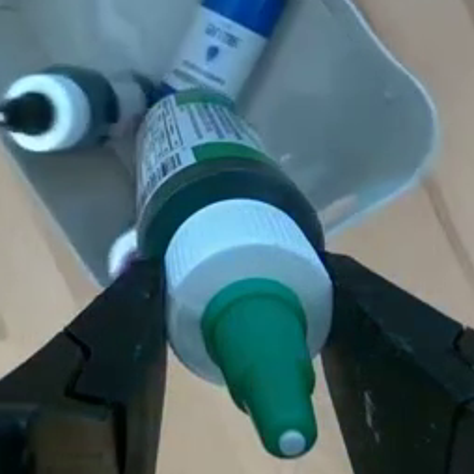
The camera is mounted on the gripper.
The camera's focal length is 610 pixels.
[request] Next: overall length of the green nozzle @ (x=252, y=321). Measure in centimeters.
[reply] 2.4 cm
